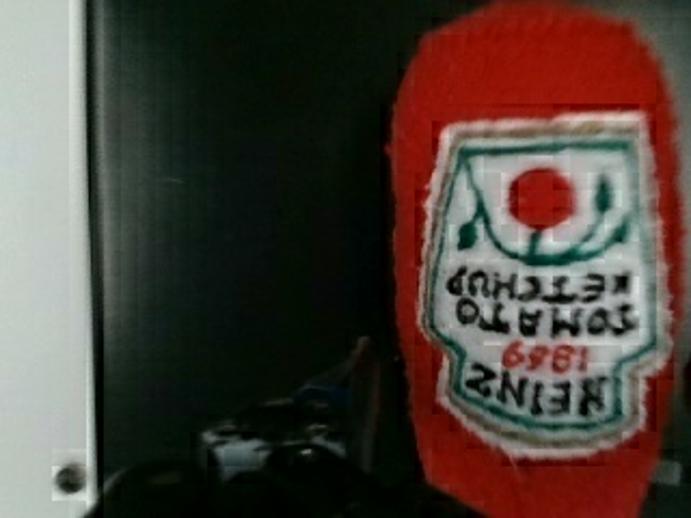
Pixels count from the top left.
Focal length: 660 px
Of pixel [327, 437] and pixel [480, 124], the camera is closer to pixel [327, 437].
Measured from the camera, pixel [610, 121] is 148mm away.
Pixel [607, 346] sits 149mm from the camera.
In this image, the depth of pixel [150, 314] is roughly 212mm.
